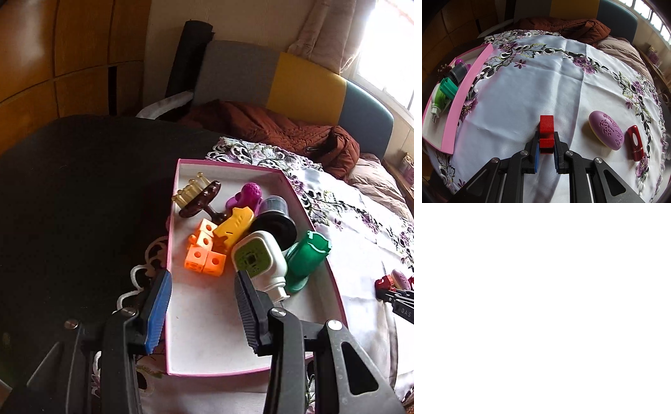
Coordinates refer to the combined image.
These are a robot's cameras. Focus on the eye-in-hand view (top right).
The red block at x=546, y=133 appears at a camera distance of 10 centimetres.
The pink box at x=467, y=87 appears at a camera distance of 14 centimetres.
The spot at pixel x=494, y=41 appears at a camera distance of 26 centimetres.
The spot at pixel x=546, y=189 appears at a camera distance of 9 centimetres.
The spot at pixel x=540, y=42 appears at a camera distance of 24 centimetres.
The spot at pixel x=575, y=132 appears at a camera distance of 13 centimetres.
